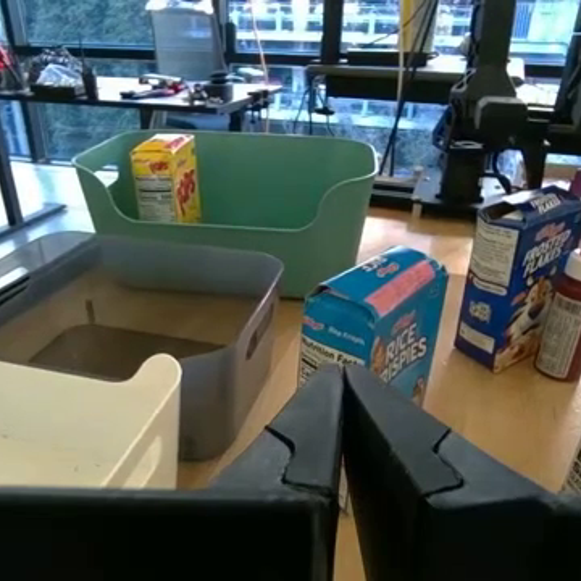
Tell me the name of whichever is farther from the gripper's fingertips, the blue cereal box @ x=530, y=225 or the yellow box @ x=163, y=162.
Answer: the yellow box
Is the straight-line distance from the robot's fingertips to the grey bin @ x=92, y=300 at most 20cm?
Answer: nope
